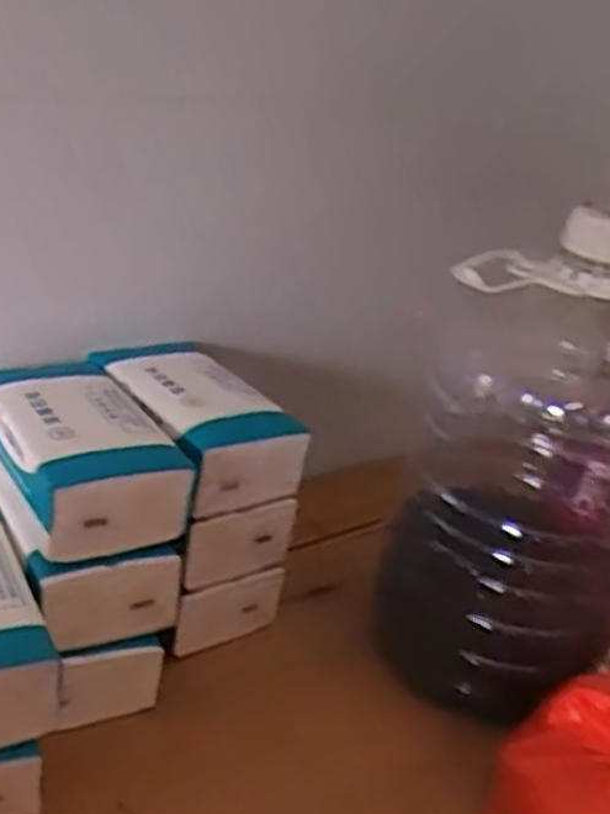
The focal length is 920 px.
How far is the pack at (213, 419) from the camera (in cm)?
65.8
